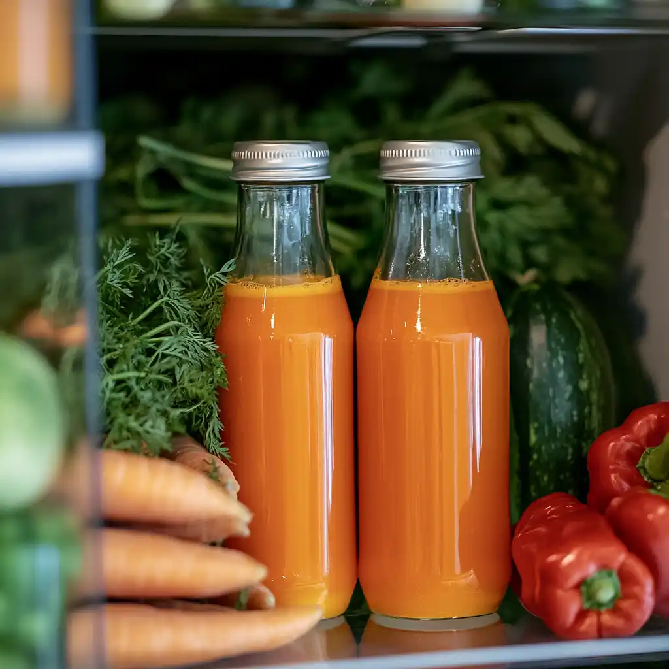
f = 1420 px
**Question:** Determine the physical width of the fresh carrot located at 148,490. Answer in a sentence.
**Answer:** The real width of the fresh carrot located at 148,490 is roughly 27 millimeters.

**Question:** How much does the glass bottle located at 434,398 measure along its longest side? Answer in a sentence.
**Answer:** The estimated length of the glass bottle located at 434,398 is 205 millimeters.

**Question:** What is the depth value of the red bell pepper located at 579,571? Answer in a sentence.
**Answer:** The red bell pepper located at 579,571 sits 586 millimeters from the camera.

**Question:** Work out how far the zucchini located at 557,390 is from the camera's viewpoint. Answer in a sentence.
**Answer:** Looking through the camera, the zucchini located at 557,390 is about 679 millimeters away.

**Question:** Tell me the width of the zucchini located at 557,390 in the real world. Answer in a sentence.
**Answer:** The physical width of the zucchini located at 557,390 comes out to 49 millimeters.

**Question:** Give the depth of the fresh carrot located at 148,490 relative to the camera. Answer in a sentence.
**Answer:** From where the picture was taken, the fresh carrot located at 148,490 is about 577 millimeters away.

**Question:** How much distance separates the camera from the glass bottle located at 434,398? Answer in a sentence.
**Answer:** The depth of the glass bottle located at 434,398 is 610 millimeters.

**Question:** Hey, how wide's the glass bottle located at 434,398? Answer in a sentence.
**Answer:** To fit around the glass bottle located at 434,398, the fingers should spread 64 millimeters.

